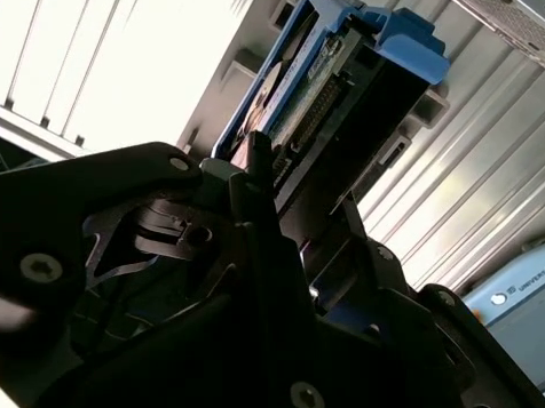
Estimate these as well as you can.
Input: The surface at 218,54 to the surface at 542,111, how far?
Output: 333 millimetres
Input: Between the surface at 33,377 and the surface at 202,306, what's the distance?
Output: 30 millimetres
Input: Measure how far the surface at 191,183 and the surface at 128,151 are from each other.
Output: 16 millimetres
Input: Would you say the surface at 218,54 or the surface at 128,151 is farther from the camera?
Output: The surface at 218,54
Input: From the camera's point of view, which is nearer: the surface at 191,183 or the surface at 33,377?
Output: The surface at 33,377
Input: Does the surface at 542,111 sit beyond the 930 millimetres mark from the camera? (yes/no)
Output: No
